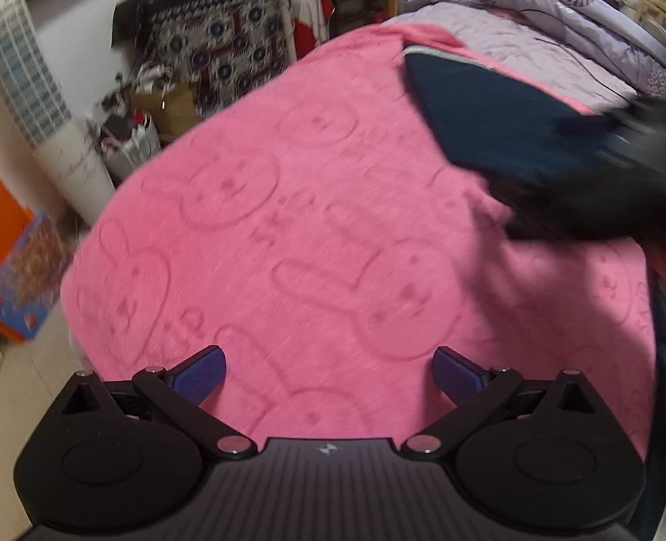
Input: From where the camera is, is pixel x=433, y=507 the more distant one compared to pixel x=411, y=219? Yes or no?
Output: No.
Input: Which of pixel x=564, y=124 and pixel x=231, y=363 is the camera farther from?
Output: pixel x=564, y=124
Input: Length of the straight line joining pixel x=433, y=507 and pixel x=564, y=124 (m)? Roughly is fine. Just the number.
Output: 0.35
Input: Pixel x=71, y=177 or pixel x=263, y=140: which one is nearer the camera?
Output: pixel x=263, y=140
